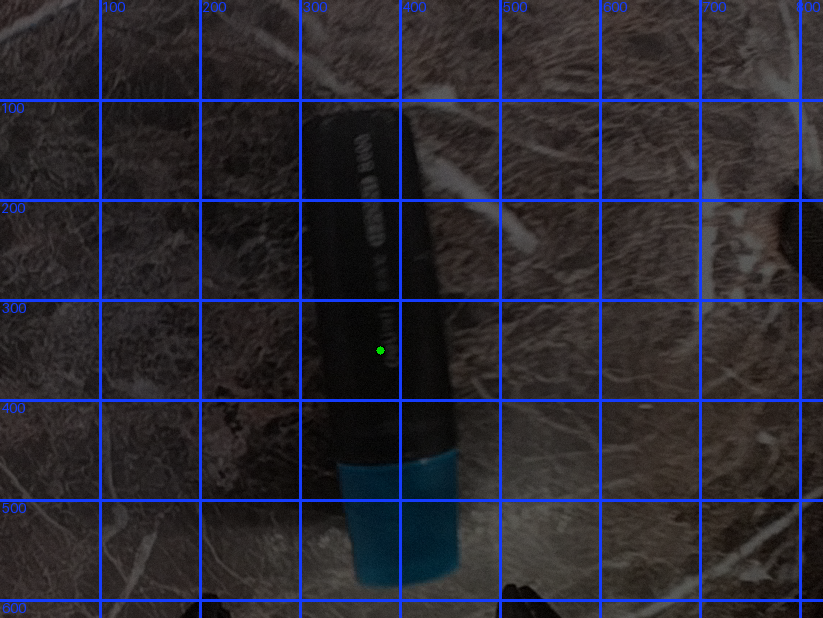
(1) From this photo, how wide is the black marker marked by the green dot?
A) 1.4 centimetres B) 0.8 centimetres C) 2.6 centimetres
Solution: C)
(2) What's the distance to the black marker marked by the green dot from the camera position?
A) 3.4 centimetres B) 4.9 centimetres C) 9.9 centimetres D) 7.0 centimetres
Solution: C)
